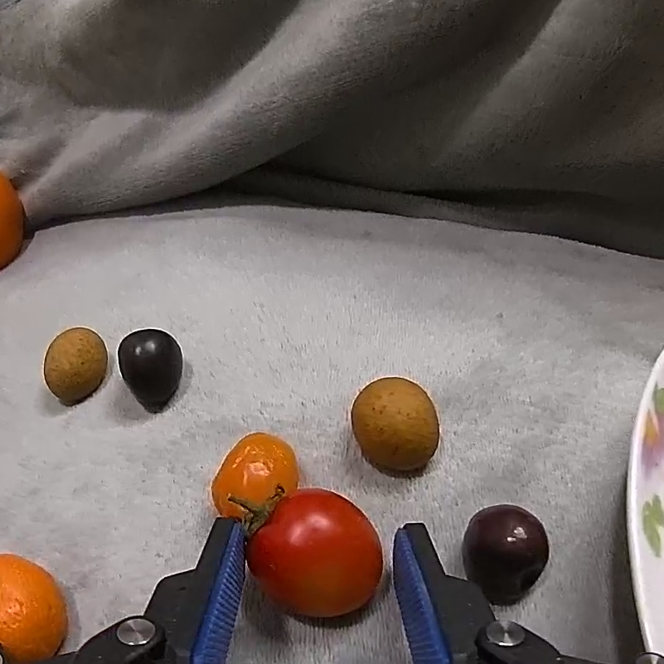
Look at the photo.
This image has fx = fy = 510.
Query: Could you tell me whether the tomato @ [316, 558] would fit into a gap 7.2 cm wide?
Result: yep
